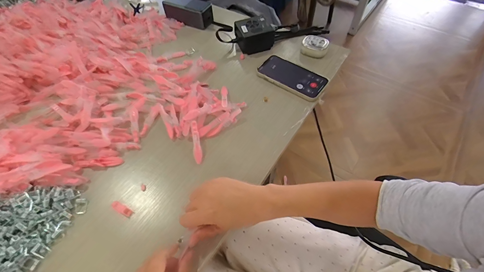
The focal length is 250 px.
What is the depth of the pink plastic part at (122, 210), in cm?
38.1
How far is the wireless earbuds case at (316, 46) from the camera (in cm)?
57.5
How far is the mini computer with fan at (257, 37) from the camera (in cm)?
58.8
